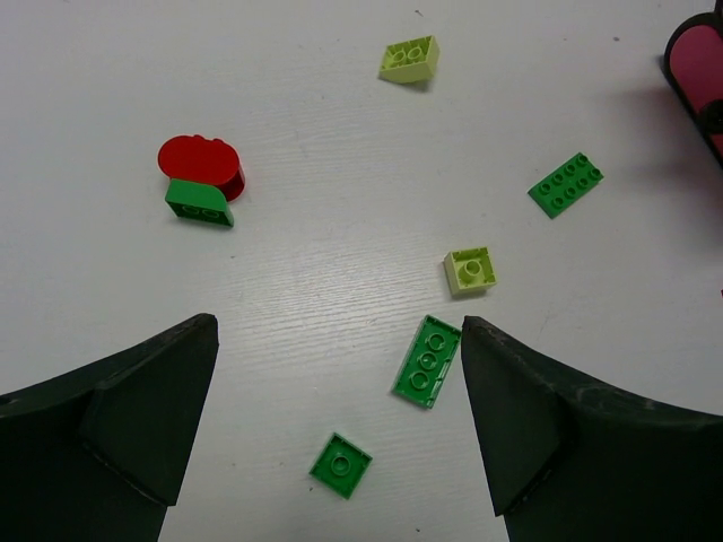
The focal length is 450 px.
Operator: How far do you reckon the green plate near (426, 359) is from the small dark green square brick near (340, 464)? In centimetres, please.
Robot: 9.9 cm.
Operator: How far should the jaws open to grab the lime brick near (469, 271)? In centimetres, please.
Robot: 3.8 cm.
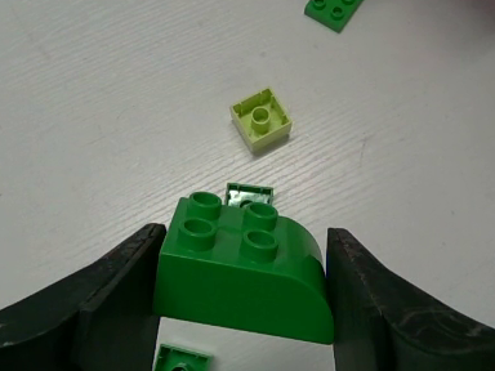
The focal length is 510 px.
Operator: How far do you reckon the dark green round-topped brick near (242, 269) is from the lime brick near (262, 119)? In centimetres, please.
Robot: 25.0 cm.
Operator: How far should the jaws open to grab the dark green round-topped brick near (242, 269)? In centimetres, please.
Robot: 4.2 cm.
